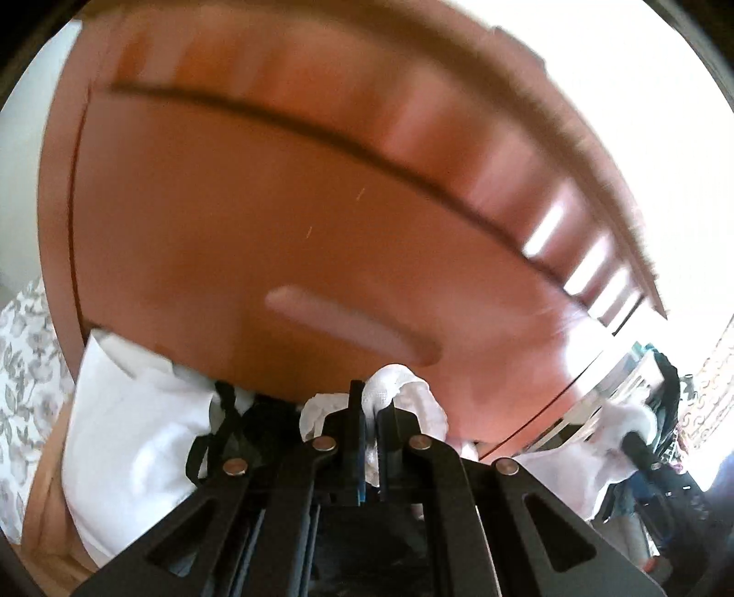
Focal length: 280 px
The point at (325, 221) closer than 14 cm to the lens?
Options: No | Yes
Yes

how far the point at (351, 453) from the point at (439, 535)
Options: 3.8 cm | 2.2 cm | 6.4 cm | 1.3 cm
3.8 cm

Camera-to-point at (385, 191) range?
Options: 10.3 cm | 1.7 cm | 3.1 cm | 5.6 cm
10.3 cm

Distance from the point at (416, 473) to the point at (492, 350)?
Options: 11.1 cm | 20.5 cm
11.1 cm

